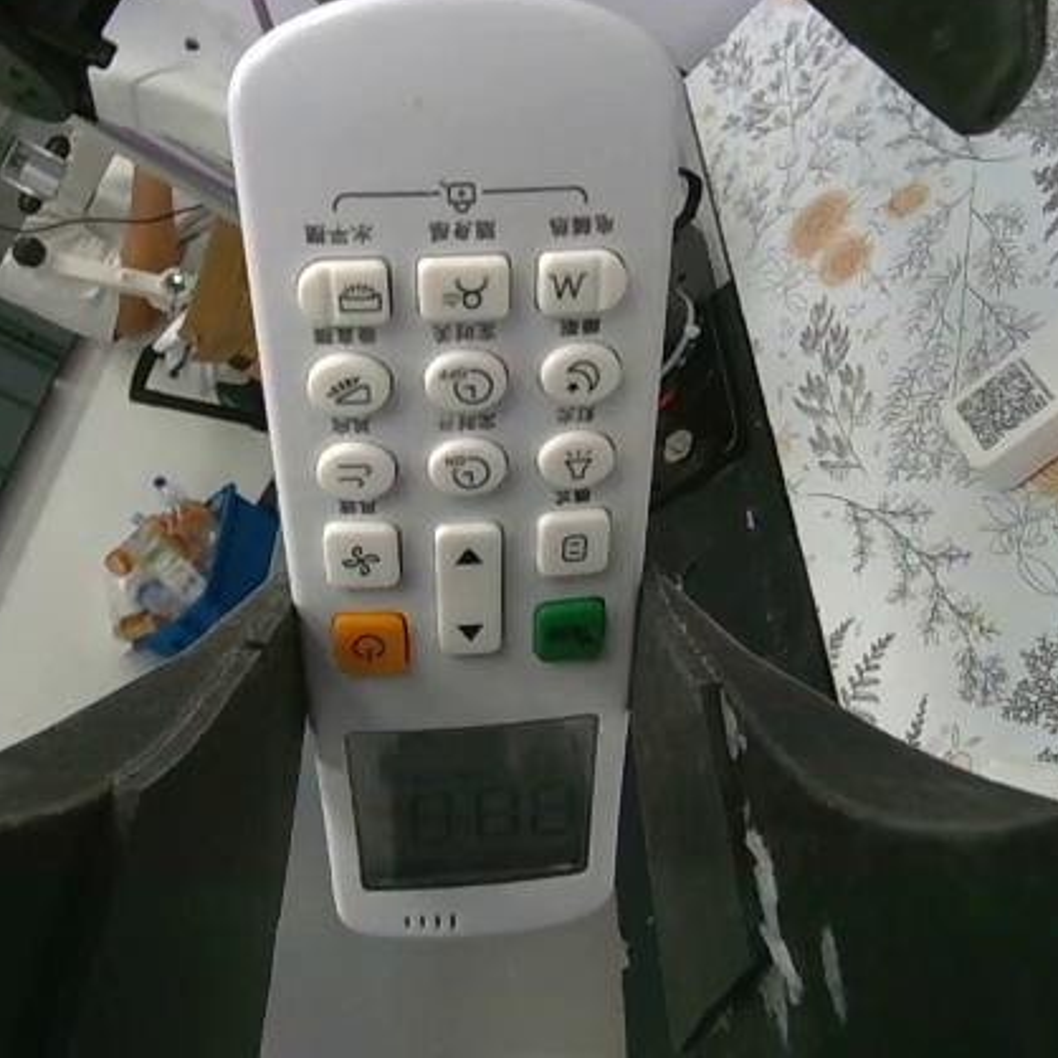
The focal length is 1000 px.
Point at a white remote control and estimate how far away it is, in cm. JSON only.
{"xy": [459, 153], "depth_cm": 10.6}
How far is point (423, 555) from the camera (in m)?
0.126
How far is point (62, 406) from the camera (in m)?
2.587
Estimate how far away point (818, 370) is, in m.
0.465
